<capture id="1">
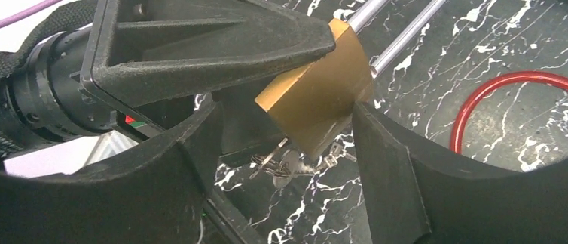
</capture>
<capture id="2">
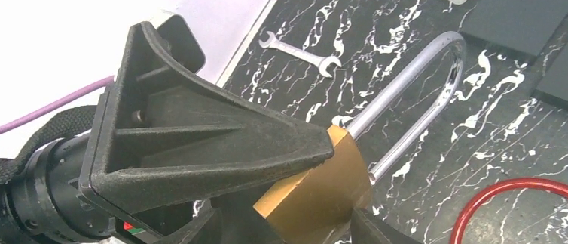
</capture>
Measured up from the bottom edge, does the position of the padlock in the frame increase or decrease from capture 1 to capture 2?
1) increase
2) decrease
2
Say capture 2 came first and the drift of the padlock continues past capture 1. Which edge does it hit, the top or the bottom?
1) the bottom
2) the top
2
